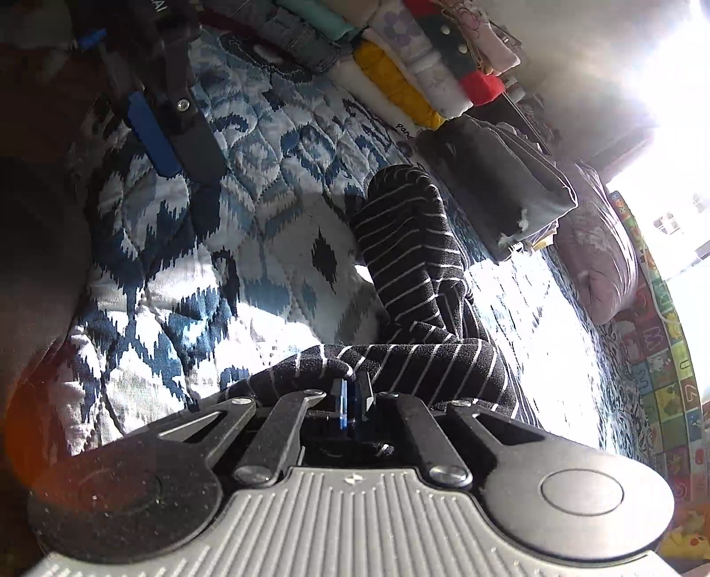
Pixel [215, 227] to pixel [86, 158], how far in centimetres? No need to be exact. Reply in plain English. I'd say 12 centimetres.
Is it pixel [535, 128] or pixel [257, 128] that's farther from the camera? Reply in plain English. Pixel [535, 128] is deeper.
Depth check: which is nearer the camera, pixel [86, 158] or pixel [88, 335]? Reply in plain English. The closer one is pixel [88, 335].
